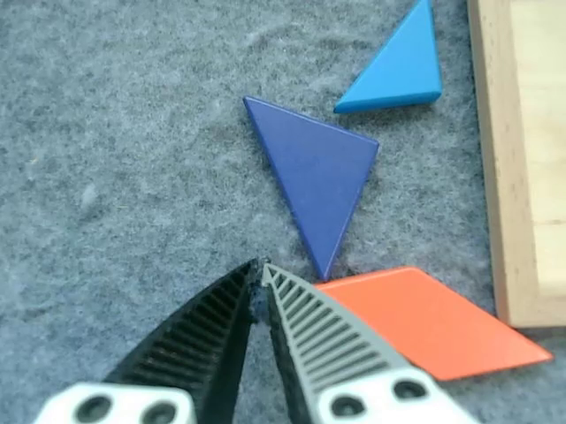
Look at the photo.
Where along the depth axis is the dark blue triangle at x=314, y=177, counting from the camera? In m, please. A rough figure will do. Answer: around 0.13 meters
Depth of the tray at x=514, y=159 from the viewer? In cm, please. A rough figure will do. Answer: around 12 centimeters
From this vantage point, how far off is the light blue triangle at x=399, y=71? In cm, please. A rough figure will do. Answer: around 13 centimeters
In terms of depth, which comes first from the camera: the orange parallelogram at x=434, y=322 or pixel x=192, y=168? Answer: the orange parallelogram at x=434, y=322
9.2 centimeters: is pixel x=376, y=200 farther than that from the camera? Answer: yep
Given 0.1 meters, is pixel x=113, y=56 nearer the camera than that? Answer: nope
